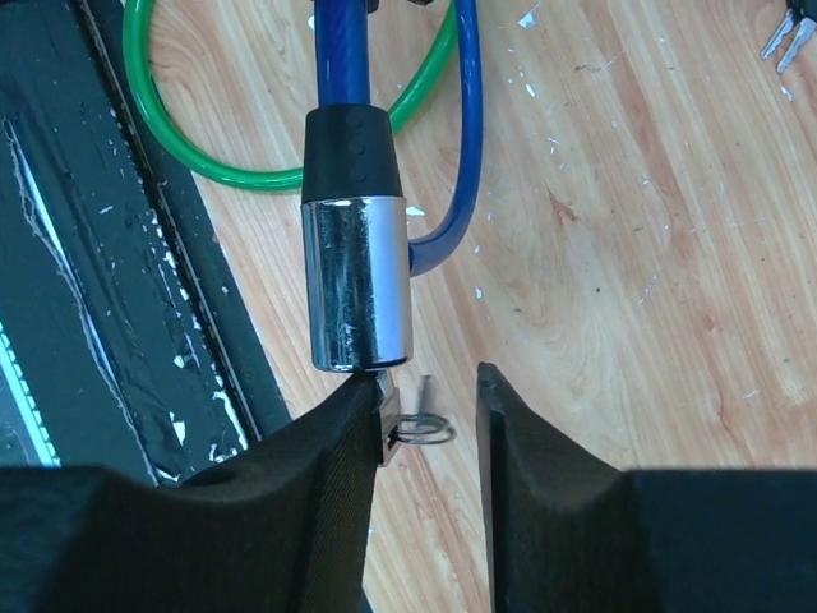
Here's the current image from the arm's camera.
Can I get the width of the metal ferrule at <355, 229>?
2.3 cm
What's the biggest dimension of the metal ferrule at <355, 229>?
3.9 cm
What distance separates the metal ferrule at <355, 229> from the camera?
12.3 cm
